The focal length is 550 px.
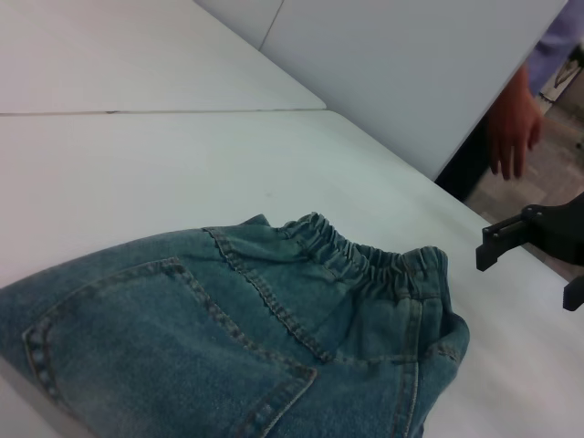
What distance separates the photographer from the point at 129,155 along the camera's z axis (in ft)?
1.544

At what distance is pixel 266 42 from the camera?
97.3 centimetres

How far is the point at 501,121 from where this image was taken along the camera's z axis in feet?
2.795

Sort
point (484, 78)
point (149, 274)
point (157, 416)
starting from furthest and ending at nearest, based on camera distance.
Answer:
point (484, 78), point (149, 274), point (157, 416)

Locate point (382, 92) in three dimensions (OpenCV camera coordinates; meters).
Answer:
(0.154, -0.206, 0.888)

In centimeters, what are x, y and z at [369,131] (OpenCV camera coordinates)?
(13.7, -14.9, 91.6)

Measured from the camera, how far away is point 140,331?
30.2 centimetres

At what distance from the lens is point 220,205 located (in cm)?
47.8

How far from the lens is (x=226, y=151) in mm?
575

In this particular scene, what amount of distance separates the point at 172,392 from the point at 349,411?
101 mm

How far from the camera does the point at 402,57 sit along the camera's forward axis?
859mm

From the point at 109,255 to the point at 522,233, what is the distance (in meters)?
0.364

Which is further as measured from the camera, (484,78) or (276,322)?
(484,78)

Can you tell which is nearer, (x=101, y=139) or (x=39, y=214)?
(x=39, y=214)

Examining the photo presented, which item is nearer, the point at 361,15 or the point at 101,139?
the point at 101,139

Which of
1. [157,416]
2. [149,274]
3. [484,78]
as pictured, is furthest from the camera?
[484,78]

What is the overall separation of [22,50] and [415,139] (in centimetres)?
57.3

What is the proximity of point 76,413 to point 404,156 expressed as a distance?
72.8 centimetres

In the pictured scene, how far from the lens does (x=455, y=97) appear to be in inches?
32.83

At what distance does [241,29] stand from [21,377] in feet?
2.771

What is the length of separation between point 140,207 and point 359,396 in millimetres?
209

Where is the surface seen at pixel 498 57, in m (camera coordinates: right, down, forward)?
(0.300, -0.233, 0.792)

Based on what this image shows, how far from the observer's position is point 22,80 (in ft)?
1.593
